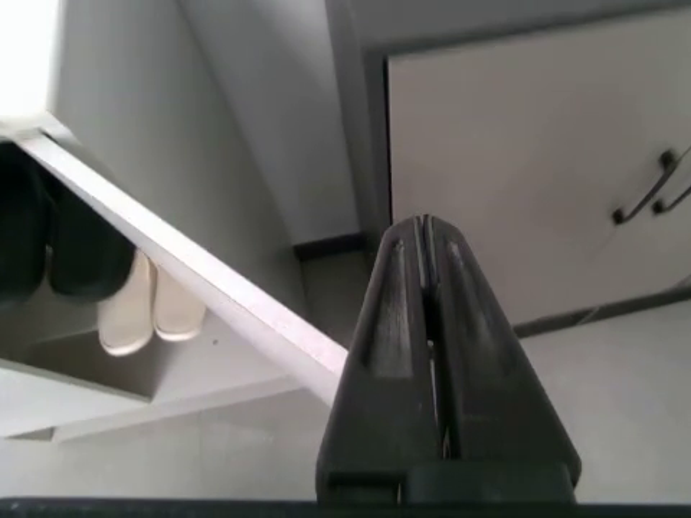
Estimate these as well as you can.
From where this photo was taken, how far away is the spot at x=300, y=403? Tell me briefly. Roughly 1086 millimetres from the viewpoint.
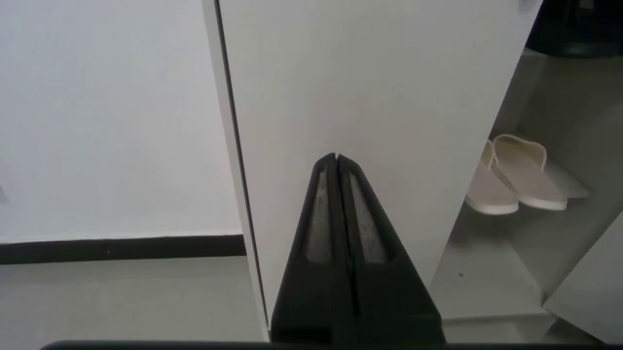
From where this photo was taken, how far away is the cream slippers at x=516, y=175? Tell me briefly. Roughly 432 millimetres from the viewpoint.
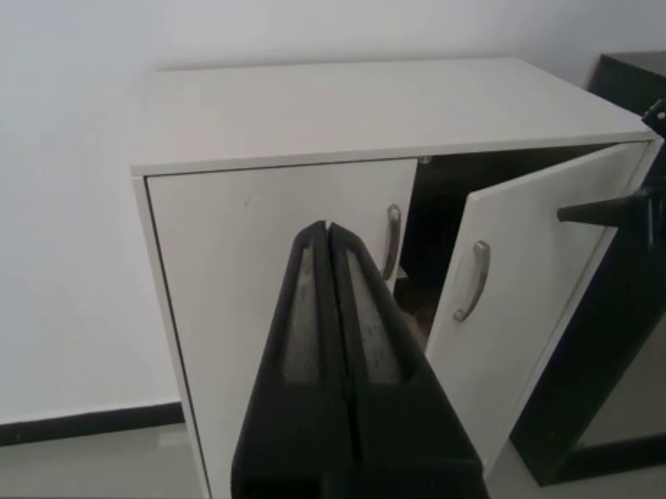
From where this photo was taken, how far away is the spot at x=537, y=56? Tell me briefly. Roughly 672 millimetres from the viewpoint.
